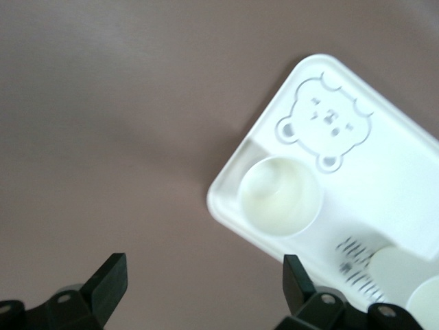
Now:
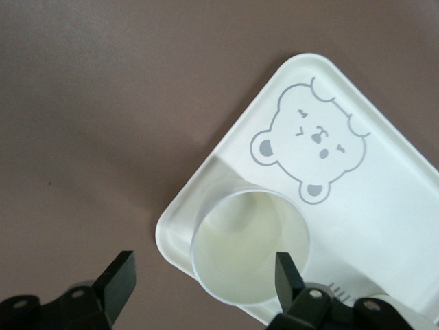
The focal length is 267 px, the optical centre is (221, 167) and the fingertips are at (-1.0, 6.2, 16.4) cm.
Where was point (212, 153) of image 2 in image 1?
[247, 137]
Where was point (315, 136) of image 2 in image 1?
[327, 118]
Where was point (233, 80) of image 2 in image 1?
[259, 79]
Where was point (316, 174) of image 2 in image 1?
[330, 149]
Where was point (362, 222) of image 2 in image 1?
[371, 186]
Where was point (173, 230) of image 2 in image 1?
[220, 197]
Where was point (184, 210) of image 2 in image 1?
[228, 181]
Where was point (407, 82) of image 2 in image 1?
[404, 69]
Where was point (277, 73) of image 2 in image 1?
[293, 71]
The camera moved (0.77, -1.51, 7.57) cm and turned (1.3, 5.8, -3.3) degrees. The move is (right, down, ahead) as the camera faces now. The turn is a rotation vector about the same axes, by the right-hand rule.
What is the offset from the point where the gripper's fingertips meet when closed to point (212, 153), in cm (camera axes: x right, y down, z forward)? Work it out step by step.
In image 1: (247, 137)
Lens distortion: small
With the camera's turn undone = (247, 137) rotated by (-1.3, -5.8, 3.3) degrees = (221, 144)
Shift in x = 221 - 212 = 9 px, too small to triangulate
Depth ≈ 22.9 cm
Right of the camera = (x - centre x) * depth / focal length = (212 - 221) * 22.9 / 267 = -0.8 cm
Down from the camera = (y - centre y) * depth / focal length = (153 - 167) * 22.9 / 267 = -1.2 cm
Offset = (right, down, depth) - fingertips = (-0.8, -1.2, 22.9) - (-1.0, 6.2, 16.4) = (0.2, -7.4, 6.5) cm
Between the fingers? no
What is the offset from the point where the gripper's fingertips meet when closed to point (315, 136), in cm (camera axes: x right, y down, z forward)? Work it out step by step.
In image 1: (327, 118)
Lens distortion: small
With the camera's turn undone = (327, 118) rotated by (-1.3, -5.8, 3.3) degrees = (299, 131)
Shift in x = 299 - 315 = -16 px
Pixels from centre = 299 - 221 = 78 px
Depth = (focal length * move right - pixels from centre * move ahead) / shift = (267 * 0.77 - 78 * 7.57) / (-16) = (205.59 - 590.46) / (-16) = -384.87 / (-16) = 24.1 cm
Right of the camera = (x - centre x) * depth / focal length = (315 - 221) * 24.1 / 267 = 8.5 cm
Down from the camera = (y - centre y) * depth / focal length = (136 - 167) * 24.1 / 267 = -2.8 cm
Offset = (right, down, depth) - fingertips = (8.5, -2.8, 24.1) - (-1.0, 6.2, 16.4) = (9.5, -9.0, 7.7) cm
Between the fingers? no
